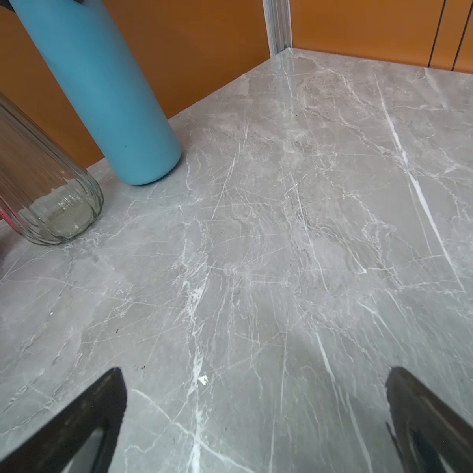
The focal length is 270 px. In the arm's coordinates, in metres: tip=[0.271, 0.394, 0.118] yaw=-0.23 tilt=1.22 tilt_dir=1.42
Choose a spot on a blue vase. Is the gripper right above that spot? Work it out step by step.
Blue vase: at (76, 36)
Going straight down, the gripper lands at: (287, 428)
Gap right in the image: about -0.164 m
Gap up in the image: about 0.286 m
Image right, in the arm's axes = (cos(yaw), sin(yaw)) = (cos(-0.23), sin(-0.23)) = (0.974, -0.228)
Image up, in the arm's axes = (-sin(yaw), cos(yaw)) = (0.228, 0.974)
Move = gap right * image right + gap up * image up = -0.164 * (0.974, -0.228) + 0.286 * (0.228, 0.974) = (-0.095, 0.316) m
New position = tip + move = (0.271, 0.394) + (-0.095, 0.316) = (0.176, 0.710) m
Length of the move = sqrt((-0.095)^2 + 0.316^2) = 0.330 m
Lined up (within 0.02 m)? 0.330 >= 0.02, so no
